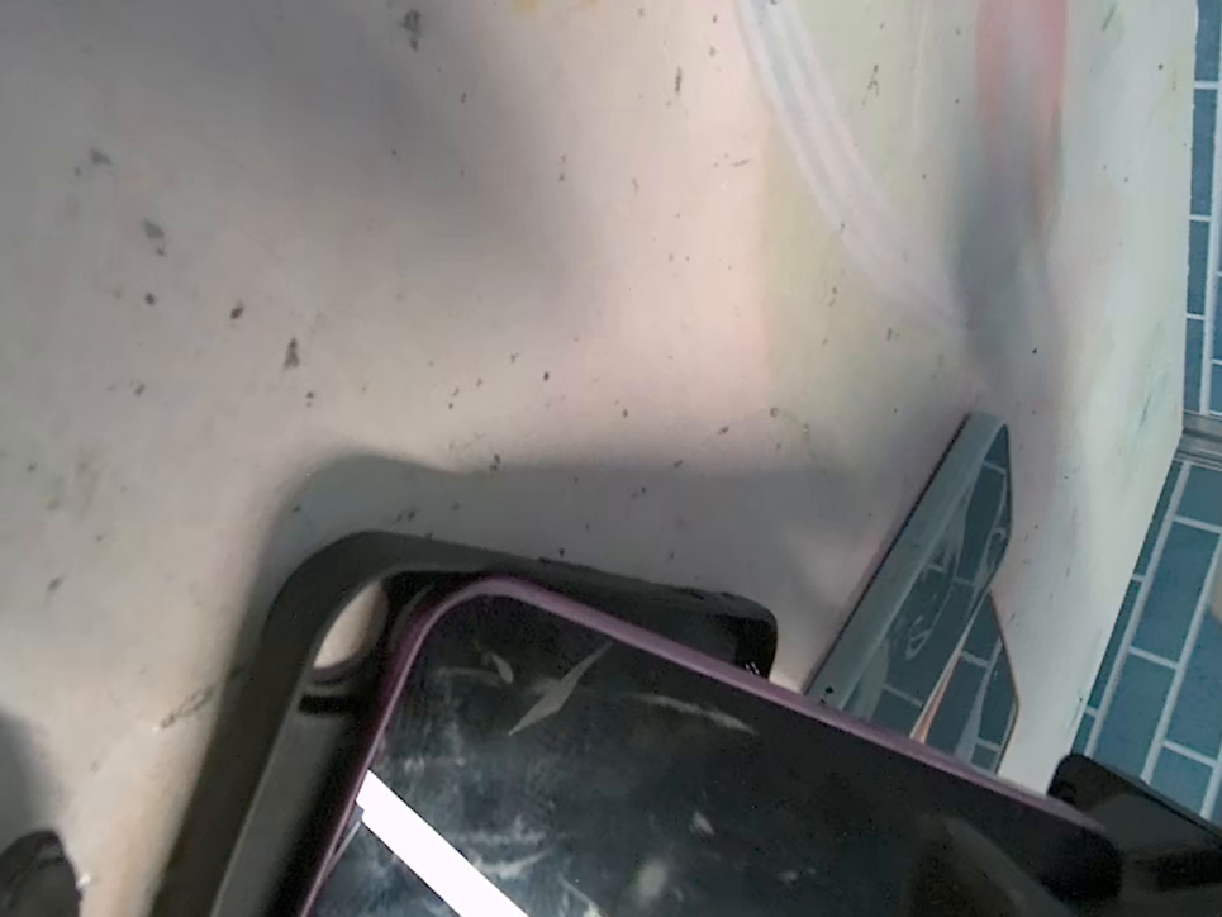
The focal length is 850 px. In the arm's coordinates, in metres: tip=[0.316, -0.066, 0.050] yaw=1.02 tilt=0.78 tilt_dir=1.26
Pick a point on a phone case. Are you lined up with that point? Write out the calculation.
Phone case: pixel (250, 726)
Where the gripper would land, going straight down: (312, 718)
Gap right in the image ≈ -0.007 m
Gap up in the image ≈ 0.000 m
Image right, in the arm's axes = (cos(yaw), sin(yaw)) = (cos(1.02), sin(1.02)) = (0.523, 0.852)
Image up, in the arm's axes = (-sin(yaw), cos(yaw)) = (-0.852, 0.523)
Move = gap right * image right + gap up * image up = -0.007 * (0.523, 0.852) + 0.000 * (-0.852, 0.523) = (-0.004, -0.006) m
New position = tip + move = (0.316, -0.066) + (-0.004, -0.006) = (0.312, -0.072) m
Length of the move = sqrt((-0.004)^2 + (-0.006)^2) = 0.007 m
Lined up (within 0.02 m)? 0.007 < 0.02, so yes
